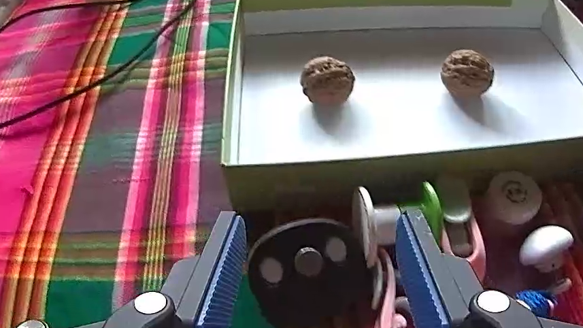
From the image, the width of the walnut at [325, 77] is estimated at 29 millimetres.
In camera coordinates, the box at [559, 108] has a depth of 241 millimetres.
